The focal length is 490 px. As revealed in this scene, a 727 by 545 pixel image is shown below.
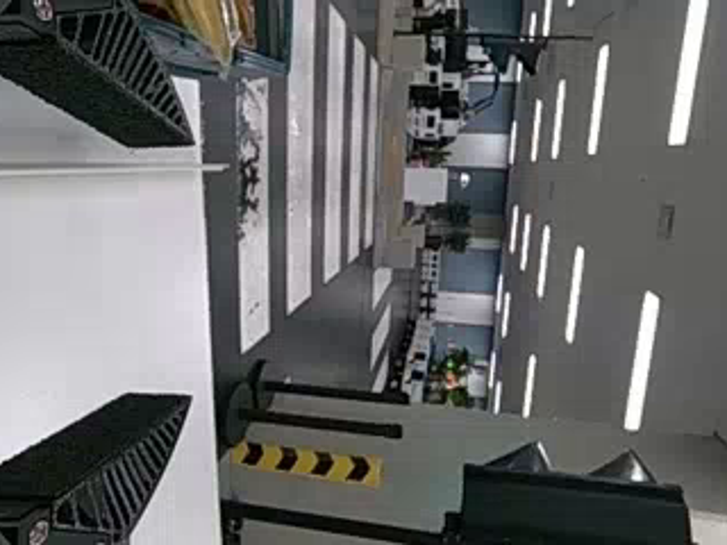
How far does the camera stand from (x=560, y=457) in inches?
102.49

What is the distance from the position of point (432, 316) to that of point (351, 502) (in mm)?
11817

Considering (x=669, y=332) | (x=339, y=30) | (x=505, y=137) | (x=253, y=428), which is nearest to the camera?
(x=253, y=428)

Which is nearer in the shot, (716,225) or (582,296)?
(716,225)

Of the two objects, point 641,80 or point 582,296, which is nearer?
point 641,80

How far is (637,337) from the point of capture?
4.16m

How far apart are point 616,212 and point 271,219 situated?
12.155ft

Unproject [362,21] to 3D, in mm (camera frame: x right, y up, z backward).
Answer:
(-9, 2523, -4909)

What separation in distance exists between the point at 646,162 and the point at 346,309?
10.231ft

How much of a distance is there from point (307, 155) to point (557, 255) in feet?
17.18

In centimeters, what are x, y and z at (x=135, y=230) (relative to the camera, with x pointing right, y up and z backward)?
(-23.9, 4.4, -51.6)

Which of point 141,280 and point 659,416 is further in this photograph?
point 659,416

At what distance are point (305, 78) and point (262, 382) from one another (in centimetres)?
204.2

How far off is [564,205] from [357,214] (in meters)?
3.49

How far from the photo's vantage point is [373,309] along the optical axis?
7.13 metres

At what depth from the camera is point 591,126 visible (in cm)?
598.0

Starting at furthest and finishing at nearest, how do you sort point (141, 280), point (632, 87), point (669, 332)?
point (632, 87) > point (669, 332) > point (141, 280)

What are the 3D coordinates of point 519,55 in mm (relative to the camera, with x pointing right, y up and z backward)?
(1874, 2616, -5877)

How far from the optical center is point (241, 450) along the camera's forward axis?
258.8 cm

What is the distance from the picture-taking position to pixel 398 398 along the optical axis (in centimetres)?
284.4

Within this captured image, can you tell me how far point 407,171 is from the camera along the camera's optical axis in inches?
337.21

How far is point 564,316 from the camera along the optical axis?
6.77m

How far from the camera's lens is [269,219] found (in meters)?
2.90
